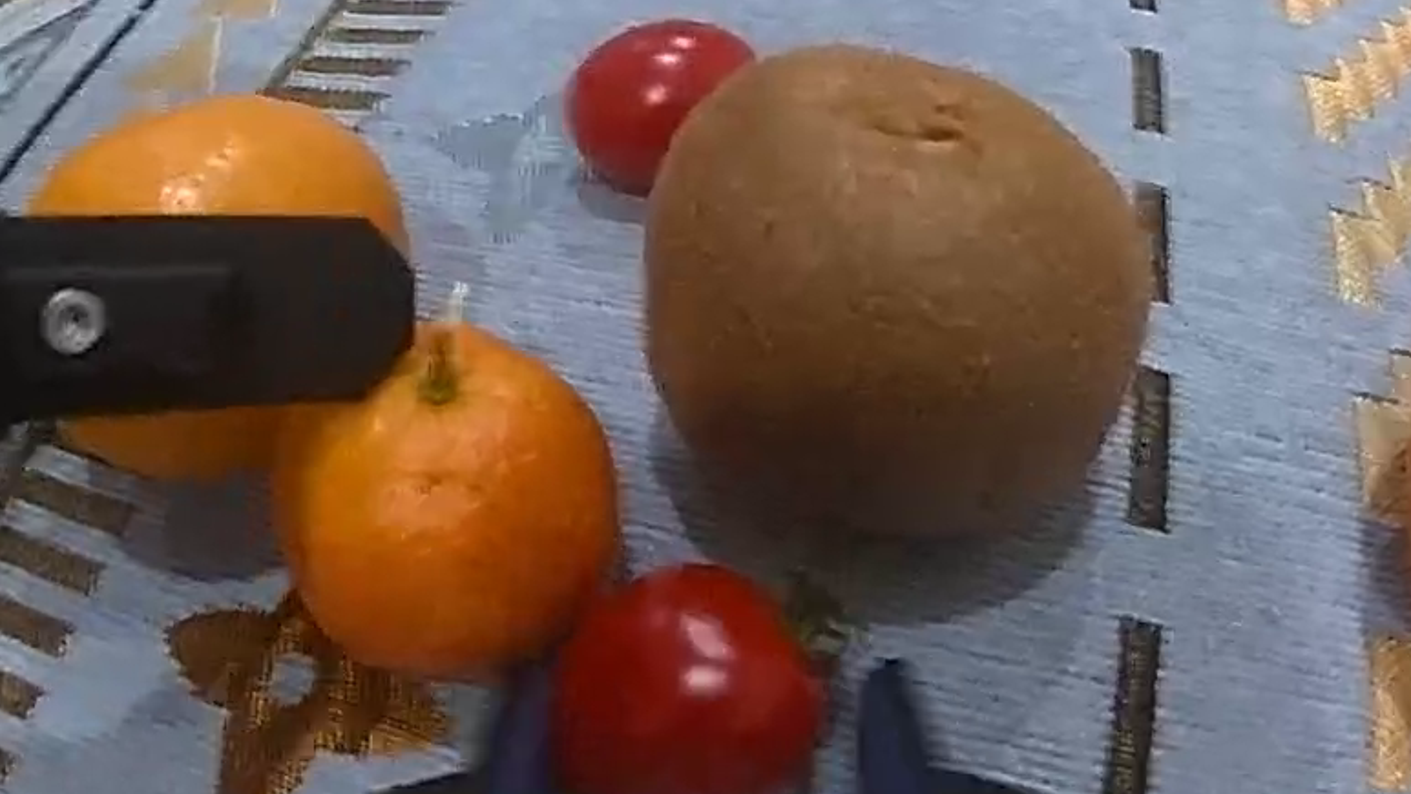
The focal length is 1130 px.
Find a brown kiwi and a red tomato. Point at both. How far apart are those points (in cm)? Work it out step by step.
Brown kiwi: at (897, 291), depth ≈ 10.5 cm
Red tomato: at (687, 701), depth ≈ 10.7 cm
Difference in the image plane ≈ 4.4 cm
Depth difference = 10.7 - 10.5 = 0.2 cm
Straight-line distance = √(difference in the image plane² + depth difference²) = √(4.4² + 0.2²) = 4.4 cm
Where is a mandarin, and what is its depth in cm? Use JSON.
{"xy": [449, 501], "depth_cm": 11.2}
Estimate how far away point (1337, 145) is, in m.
0.180
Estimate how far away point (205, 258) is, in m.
0.097
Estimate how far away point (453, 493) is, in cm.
11.3
